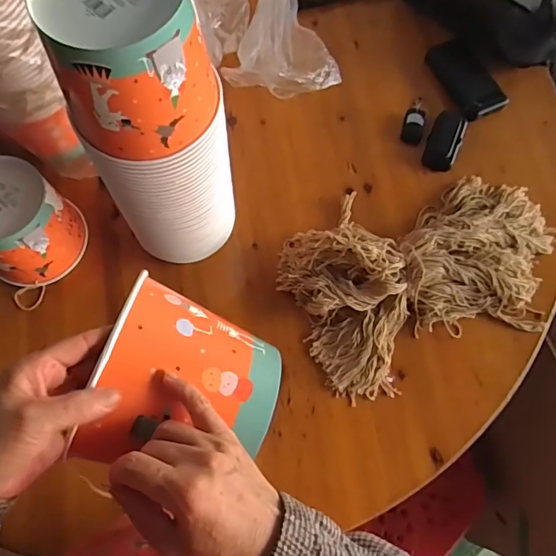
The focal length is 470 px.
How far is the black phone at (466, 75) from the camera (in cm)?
83.1
